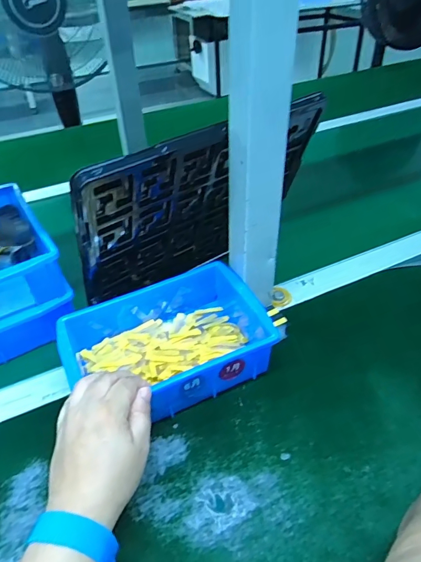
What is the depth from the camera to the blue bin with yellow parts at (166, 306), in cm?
44.0
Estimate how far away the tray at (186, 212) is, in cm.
47.3
